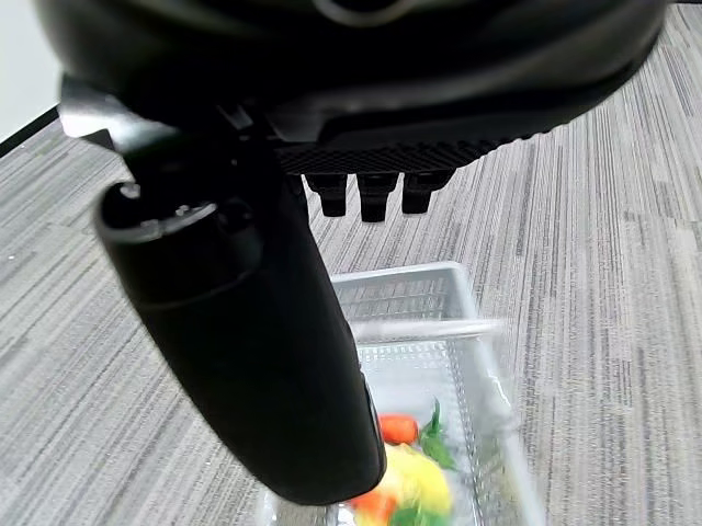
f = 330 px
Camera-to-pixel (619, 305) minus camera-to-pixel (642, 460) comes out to 17.2 centimeters.
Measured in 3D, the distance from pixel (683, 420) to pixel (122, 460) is 97.1 centimeters.
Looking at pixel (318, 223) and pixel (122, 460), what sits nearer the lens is pixel (122, 460).
